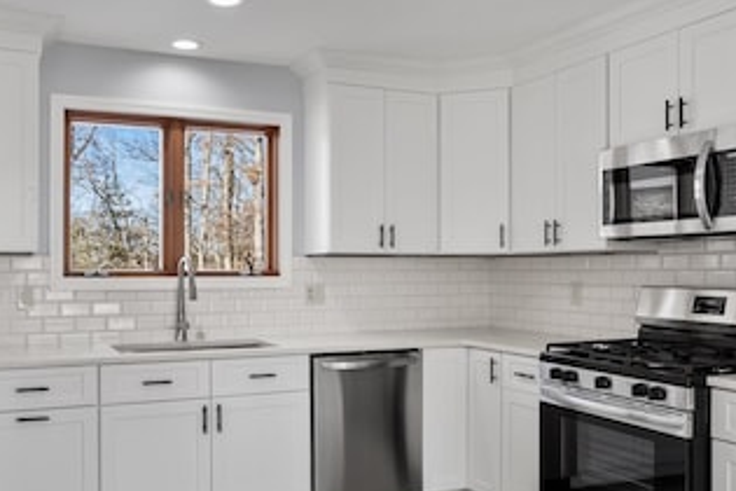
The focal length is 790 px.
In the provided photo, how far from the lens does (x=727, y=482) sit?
2.87m

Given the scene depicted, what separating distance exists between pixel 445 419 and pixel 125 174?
7.17 ft

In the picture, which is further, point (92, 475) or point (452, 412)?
point (452, 412)

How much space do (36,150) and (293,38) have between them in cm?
139

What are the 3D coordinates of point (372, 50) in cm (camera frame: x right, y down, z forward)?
(1, -105, 434)

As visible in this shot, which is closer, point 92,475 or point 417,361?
point 92,475

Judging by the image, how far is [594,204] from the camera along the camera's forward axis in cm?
395

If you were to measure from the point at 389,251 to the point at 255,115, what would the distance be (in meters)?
1.08

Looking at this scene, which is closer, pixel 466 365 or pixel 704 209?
pixel 704 209

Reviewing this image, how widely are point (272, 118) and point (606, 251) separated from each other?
6.44 feet

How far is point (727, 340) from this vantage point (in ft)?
11.5

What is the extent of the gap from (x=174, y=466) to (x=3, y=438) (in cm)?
77

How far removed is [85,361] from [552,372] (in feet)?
6.77

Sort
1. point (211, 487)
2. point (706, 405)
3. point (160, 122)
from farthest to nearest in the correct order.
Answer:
1. point (160, 122)
2. point (211, 487)
3. point (706, 405)

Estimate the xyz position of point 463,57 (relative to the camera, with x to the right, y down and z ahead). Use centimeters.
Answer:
(53, -106, 455)

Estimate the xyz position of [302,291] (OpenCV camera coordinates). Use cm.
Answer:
(-39, 27, 461)

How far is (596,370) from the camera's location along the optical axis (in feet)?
10.8

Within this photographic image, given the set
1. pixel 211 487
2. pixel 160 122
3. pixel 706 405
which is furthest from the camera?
pixel 160 122

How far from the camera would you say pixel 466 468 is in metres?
4.31

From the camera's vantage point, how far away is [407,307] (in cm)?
490

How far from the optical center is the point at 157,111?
424 centimetres

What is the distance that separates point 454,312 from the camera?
16.6 ft

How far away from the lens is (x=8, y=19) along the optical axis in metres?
3.56
